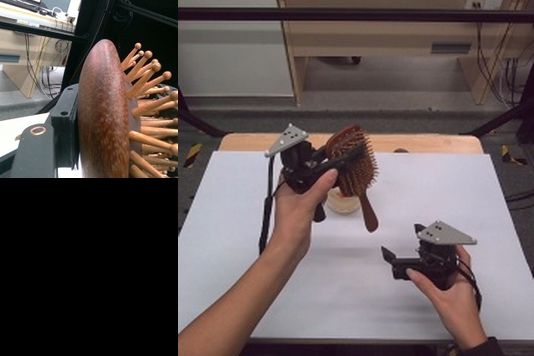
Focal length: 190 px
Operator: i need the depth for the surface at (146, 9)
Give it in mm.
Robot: approx. 1234 mm
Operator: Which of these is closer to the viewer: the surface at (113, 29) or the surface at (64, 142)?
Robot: the surface at (64, 142)
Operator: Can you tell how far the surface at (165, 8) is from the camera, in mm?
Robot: approx. 1143 mm
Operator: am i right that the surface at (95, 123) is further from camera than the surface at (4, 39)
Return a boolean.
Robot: false
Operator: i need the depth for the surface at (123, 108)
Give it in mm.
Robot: approx. 72 mm
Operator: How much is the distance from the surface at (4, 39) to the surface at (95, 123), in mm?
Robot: approx. 1436 mm
